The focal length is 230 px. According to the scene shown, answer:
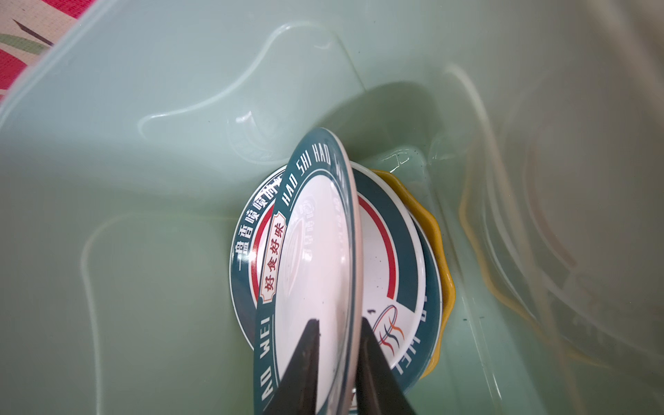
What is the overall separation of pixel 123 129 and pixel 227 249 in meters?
0.133

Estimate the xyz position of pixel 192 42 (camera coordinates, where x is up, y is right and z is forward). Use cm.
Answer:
(6.4, -6.3, 10.2)

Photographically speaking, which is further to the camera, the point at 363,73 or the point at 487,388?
the point at 487,388

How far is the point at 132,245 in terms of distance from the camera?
16.8 cm

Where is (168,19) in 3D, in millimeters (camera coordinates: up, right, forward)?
(67, -67, 93)

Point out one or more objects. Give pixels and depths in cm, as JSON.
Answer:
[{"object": "plastic bin", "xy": [144, 107], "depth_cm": 12.5}, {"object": "tilted lettered plate", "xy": [316, 251], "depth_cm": 13.5}]

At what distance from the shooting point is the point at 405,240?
0.168 metres

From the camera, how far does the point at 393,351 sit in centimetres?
16.1

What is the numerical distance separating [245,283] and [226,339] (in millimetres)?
47

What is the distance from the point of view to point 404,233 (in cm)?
16.9

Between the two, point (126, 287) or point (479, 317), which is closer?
point (126, 287)

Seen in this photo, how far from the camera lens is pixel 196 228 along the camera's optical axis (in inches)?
8.33

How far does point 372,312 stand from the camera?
0.579 feet

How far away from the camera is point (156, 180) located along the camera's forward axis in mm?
174

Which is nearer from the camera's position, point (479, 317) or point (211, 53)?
point (211, 53)

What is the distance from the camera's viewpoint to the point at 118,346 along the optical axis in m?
0.148

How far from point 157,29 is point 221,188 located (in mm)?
133

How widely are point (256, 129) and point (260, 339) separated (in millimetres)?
148
